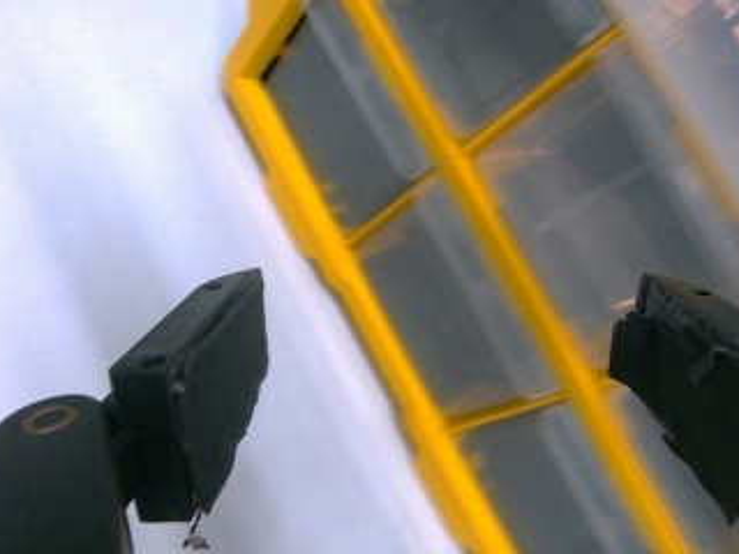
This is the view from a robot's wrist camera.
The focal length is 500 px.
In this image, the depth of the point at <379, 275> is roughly 29.0 centimetres.
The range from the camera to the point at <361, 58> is 25.0 centimetres.
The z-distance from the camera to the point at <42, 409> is 6.7 centimetres.
